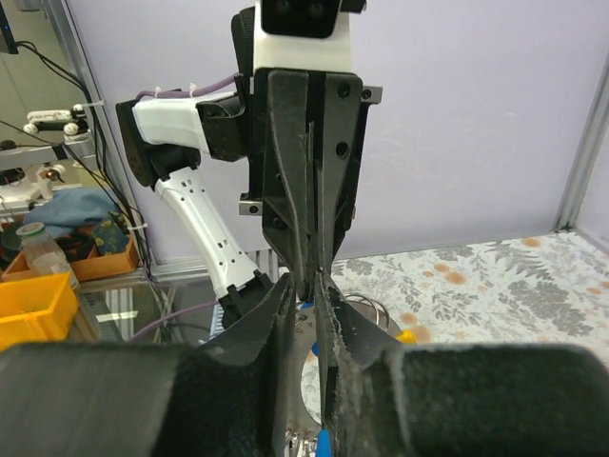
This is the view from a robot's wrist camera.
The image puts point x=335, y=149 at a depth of 0.20 meters.
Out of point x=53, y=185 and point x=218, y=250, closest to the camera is point x=218, y=250.
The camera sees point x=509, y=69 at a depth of 0.73 meters.
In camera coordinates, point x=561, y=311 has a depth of 0.66 meters.
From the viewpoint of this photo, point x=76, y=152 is 0.70 meters away.
